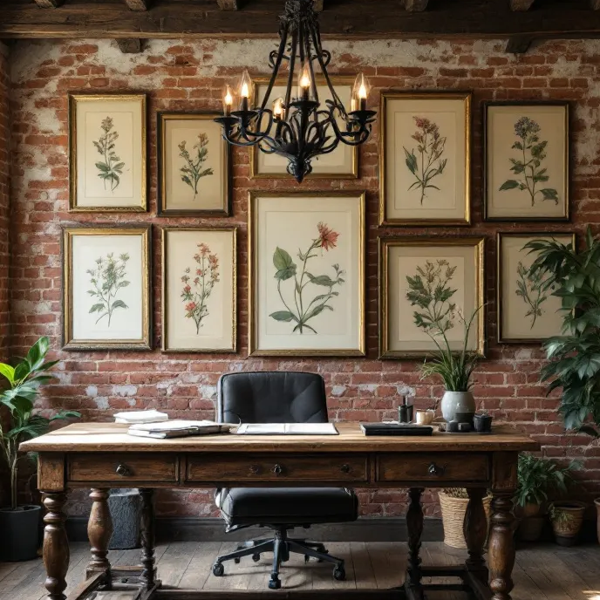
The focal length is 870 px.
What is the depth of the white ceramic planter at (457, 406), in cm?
402.0
